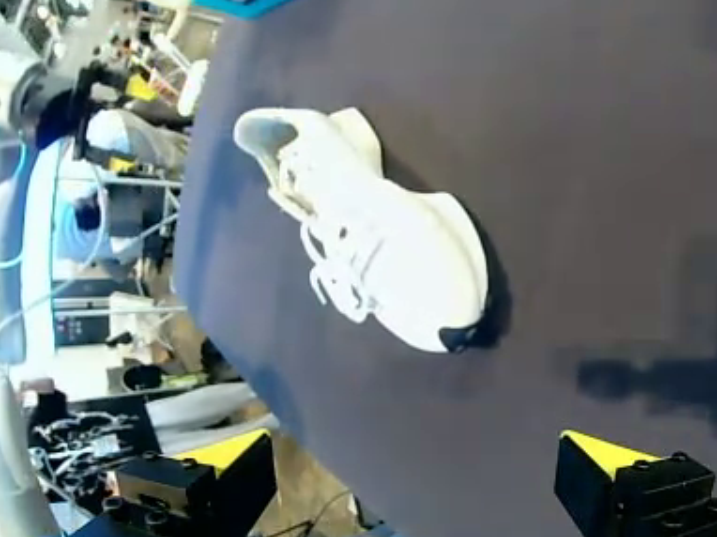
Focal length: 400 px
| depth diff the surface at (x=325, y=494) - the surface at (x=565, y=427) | 160.9 cm. |
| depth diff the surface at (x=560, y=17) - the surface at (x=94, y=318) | -389.2 cm. |
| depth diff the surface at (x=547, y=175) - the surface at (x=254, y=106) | -36.6 cm. |
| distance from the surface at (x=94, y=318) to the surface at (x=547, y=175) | 523.9 cm. |
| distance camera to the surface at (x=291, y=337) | 50.0 cm. |
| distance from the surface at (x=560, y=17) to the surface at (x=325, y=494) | 215.2 cm. |
